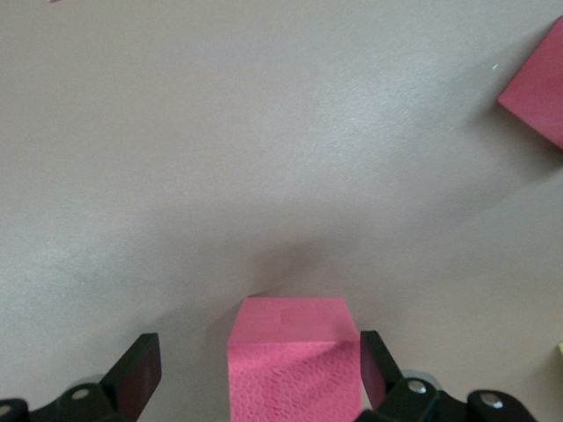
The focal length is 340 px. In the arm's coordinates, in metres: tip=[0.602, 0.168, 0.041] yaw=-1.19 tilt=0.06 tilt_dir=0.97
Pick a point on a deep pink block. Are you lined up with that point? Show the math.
Deep pink block: at (532, 96)
Spot straight below the gripper: (261, 336)
Offset right in the image ≈ 0.143 m
Offset up in the image ≈ 0.120 m
Image right, in the arm's axes = (cos(yaw), sin(yaw)) = (cos(-1.19), sin(-1.19)) = (0.372, -0.928)
Image up, in the arm's axes = (-sin(yaw), cos(yaw)) = (0.928, 0.372)
Move = offset right × image right + offset up × image up = 0.143 × (0.372, -0.928) + 0.120 × (0.928, 0.372) = (0.165, -0.088) m
Target = tip + move = (0.602, 0.168) + (0.165, -0.088) = (0.767, 0.080) m
Distance to move = √(0.165² + (-0.088)²) = 0.187 m
Lined up (within 0.02 m)? 0.187 ≥ 0.02, so no
